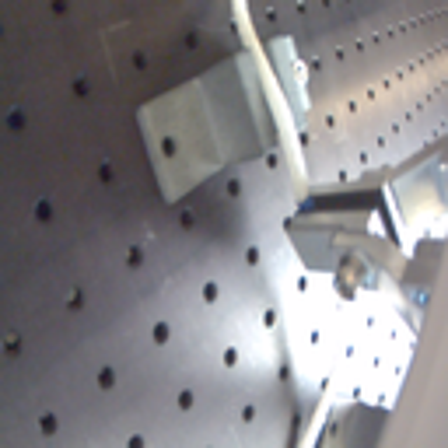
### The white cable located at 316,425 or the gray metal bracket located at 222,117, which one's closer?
The gray metal bracket is nearer.

